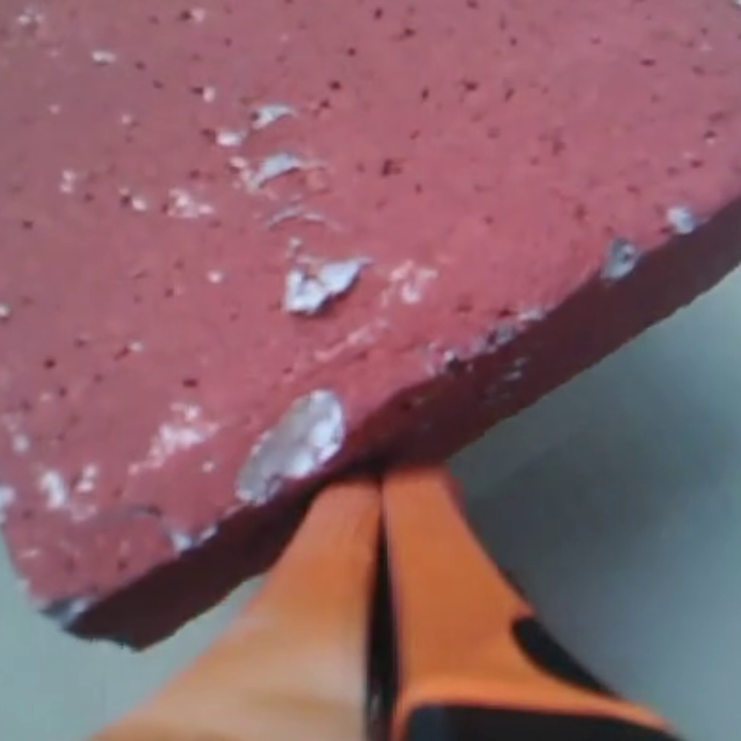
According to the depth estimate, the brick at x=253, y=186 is 4.6 inches from the camera.
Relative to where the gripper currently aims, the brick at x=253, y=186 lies 0.7 inches left and 1.7 inches up.
